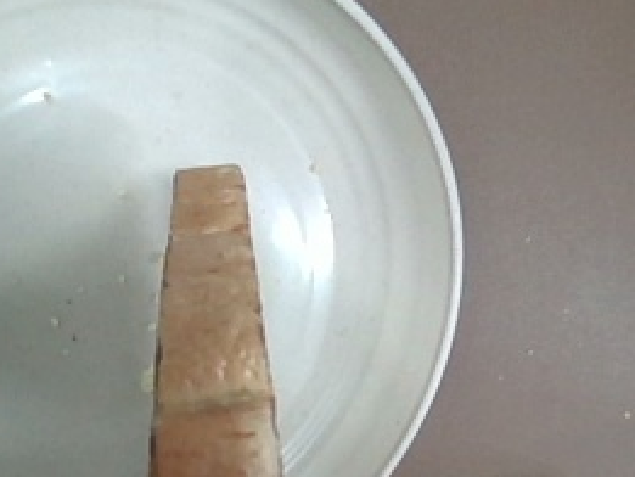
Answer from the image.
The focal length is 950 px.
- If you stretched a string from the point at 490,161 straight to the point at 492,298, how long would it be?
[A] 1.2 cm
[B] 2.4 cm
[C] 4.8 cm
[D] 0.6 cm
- [C]
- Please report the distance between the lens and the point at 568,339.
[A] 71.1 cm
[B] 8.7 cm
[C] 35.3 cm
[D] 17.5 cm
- [C]
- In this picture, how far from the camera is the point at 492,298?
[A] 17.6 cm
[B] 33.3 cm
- [B]
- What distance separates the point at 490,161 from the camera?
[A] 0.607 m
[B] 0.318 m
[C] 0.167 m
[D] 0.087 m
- [B]
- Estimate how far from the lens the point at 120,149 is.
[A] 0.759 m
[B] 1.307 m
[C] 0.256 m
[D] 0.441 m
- [C]
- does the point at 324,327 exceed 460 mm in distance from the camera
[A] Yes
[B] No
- [B]
